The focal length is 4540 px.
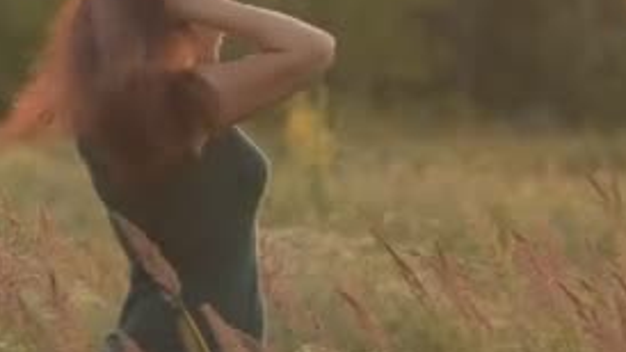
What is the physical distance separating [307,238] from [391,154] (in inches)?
1198

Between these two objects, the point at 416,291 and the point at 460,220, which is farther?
the point at 460,220

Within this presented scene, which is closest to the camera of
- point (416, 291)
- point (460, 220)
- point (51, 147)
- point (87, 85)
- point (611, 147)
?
point (87, 85)

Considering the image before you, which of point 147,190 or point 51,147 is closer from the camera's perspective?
point 147,190

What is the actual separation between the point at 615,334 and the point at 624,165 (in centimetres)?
4147

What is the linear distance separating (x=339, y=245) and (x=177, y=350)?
9373mm

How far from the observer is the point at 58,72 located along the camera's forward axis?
9.50m

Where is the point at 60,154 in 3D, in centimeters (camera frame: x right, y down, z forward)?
(-258, -22, 4640)

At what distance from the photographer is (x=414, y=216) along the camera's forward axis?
2612 cm

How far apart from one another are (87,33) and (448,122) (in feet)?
223

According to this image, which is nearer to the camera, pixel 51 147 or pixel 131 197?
pixel 131 197

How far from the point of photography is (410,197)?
3090 centimetres

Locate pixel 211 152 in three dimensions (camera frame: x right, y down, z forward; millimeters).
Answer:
(-208, -49, 9283)

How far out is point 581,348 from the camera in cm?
1178

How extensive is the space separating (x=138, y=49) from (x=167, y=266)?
57cm

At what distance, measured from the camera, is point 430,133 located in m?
65.4

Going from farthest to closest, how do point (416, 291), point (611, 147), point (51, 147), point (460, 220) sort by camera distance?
point (611, 147) > point (51, 147) > point (460, 220) > point (416, 291)

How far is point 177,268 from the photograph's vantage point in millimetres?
9346

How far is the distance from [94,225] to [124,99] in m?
19.8

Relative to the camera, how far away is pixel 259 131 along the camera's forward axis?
203 ft

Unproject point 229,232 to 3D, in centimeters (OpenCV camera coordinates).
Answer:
(-17, 12, 934)

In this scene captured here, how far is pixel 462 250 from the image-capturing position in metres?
22.3

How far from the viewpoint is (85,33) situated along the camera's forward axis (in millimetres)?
9347
